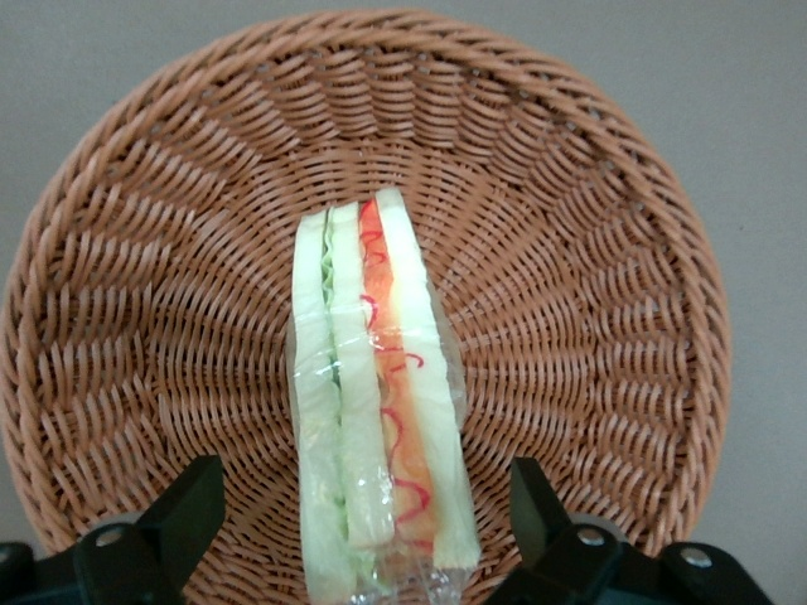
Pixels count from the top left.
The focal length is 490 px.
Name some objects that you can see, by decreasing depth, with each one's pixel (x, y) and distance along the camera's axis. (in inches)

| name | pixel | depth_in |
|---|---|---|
| brown wicker basket | [145, 315] | 9.0 |
| wrapped sandwich | [386, 504] | 5.2 |

